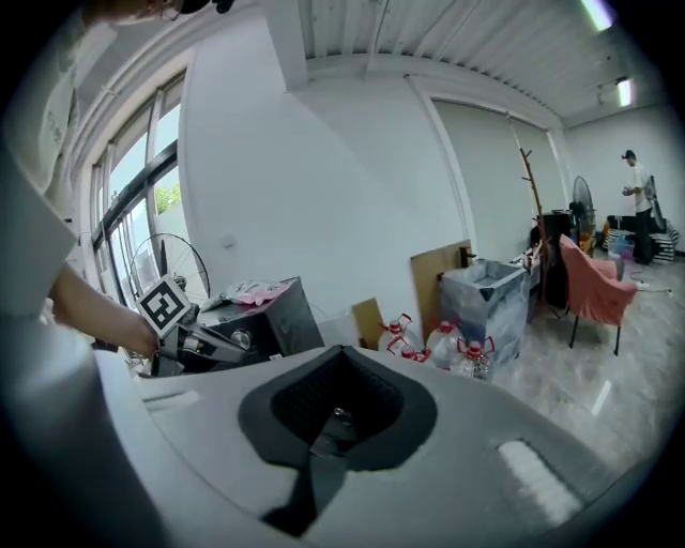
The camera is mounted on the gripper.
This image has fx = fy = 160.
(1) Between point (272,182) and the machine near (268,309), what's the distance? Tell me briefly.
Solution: Roughly 99.7 cm in a straight line.
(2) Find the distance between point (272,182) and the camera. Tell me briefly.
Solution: About 103.6 cm.
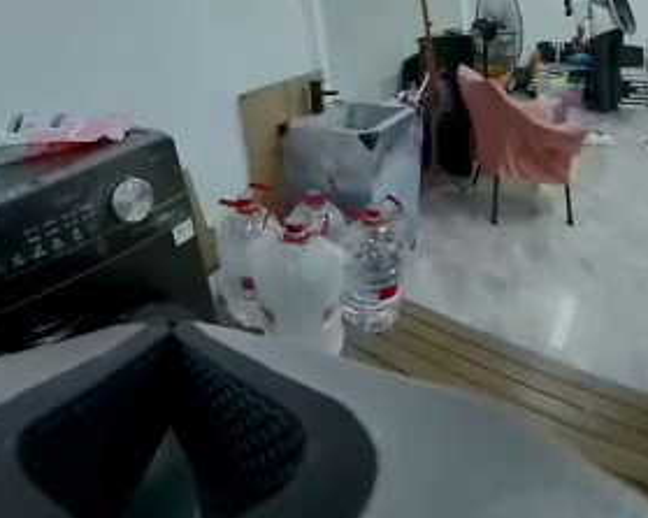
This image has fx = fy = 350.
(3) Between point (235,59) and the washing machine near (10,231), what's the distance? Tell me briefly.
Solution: Roughly 130.9 cm in a straight line.
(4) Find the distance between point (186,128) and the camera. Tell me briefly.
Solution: About 125.0 cm.
